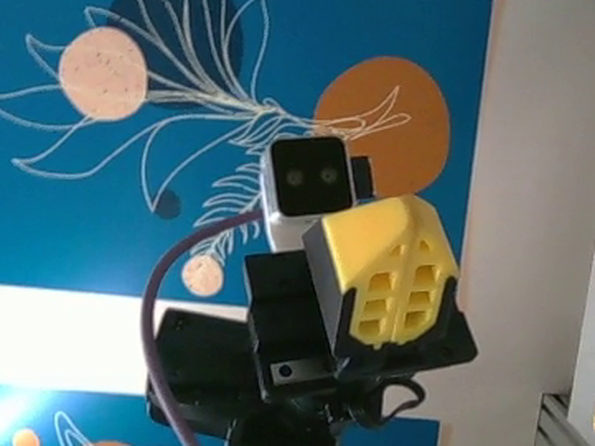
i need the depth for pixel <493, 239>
approximately 75.8 centimeters
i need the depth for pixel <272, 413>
approximately 38.1 centimeters
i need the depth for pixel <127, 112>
approximately 76.7 centimeters
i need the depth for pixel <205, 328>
approximately 36.6 centimeters
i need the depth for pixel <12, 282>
approximately 79.5 centimeters
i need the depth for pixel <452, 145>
approximately 75.0 centimeters
